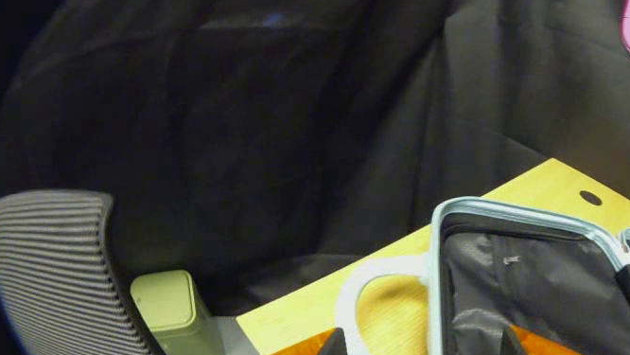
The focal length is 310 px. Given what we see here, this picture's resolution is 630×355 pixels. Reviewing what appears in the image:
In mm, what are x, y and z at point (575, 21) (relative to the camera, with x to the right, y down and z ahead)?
(541, -460, 425)

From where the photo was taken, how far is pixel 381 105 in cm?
74.0

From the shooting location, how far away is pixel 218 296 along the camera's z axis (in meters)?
0.831

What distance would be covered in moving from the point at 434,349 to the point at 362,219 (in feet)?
2.563

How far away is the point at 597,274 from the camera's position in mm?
178

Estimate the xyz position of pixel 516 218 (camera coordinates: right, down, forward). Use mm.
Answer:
(200, 45, 251)

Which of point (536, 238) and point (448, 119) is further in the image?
point (448, 119)

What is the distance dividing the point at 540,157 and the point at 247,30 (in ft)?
2.469

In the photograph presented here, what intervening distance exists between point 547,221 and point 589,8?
0.642 metres

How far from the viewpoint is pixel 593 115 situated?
0.459m

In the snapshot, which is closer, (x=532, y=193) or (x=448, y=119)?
(x=532, y=193)

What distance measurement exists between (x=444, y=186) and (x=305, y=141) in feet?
1.540

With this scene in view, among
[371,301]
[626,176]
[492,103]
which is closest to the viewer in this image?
[371,301]

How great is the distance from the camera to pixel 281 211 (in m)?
0.765

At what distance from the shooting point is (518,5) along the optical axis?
541 millimetres

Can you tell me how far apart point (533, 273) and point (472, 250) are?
63 millimetres

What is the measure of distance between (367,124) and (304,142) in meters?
0.181

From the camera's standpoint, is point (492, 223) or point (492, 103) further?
point (492, 103)

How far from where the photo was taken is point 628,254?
0.556 ft

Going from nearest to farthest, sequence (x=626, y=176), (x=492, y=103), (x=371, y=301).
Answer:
(x=371, y=301) → (x=626, y=176) → (x=492, y=103)

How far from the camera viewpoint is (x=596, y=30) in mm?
386

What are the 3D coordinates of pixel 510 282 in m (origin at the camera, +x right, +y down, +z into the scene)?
(0.156, 0.100, 0.197)

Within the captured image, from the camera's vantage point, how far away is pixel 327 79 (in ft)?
2.040
